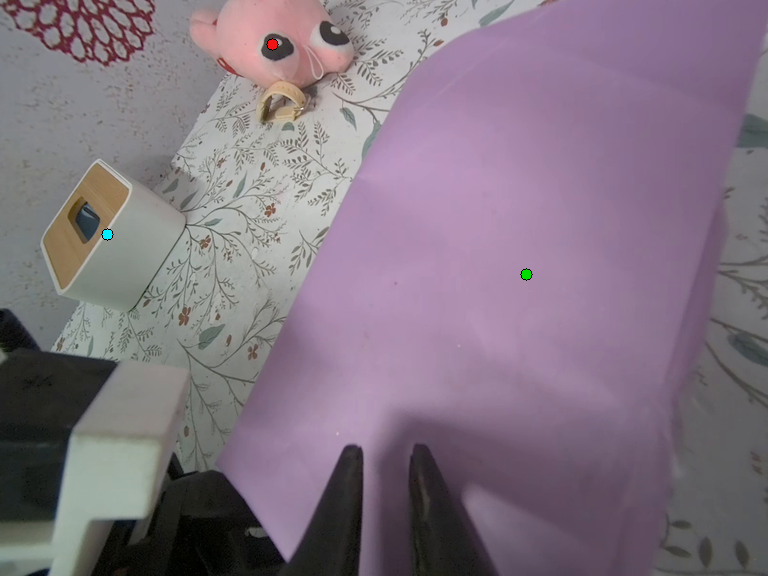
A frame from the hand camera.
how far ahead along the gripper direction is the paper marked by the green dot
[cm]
2.6 cm.
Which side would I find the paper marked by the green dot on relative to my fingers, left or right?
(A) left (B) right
(B)
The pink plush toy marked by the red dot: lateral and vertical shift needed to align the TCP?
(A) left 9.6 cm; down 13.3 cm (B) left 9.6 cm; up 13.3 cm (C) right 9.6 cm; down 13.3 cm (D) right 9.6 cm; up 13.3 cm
(B)
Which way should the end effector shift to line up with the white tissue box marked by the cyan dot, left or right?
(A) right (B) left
(B)
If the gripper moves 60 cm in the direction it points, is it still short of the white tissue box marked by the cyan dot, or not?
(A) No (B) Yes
(A)
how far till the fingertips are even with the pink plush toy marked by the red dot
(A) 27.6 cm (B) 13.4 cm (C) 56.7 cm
(A)
